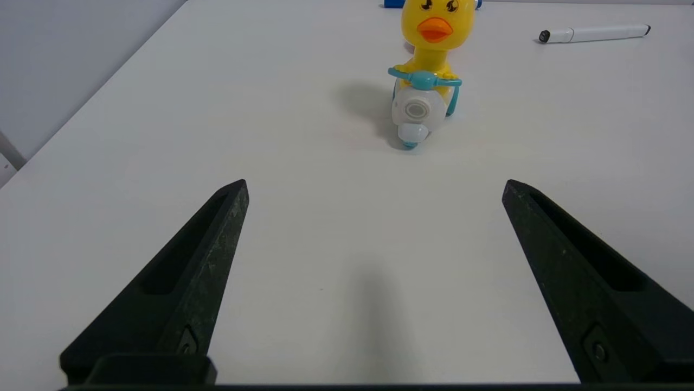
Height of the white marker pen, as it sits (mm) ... 15
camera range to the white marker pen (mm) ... 431
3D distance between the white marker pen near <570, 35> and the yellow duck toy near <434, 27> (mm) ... 312
